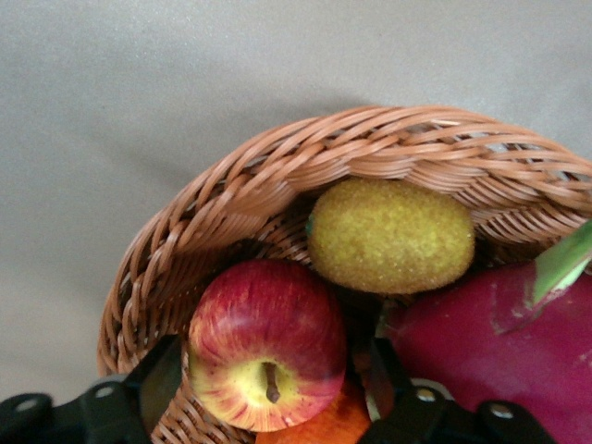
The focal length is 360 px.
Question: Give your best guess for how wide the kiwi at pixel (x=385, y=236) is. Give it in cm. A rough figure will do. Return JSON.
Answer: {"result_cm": 4}

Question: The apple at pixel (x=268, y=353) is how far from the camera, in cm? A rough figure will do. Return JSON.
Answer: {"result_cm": 13}

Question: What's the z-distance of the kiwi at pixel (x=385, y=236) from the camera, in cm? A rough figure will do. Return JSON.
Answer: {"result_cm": 13}

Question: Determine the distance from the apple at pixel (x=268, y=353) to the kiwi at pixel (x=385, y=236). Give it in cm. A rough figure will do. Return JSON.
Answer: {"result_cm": 6}

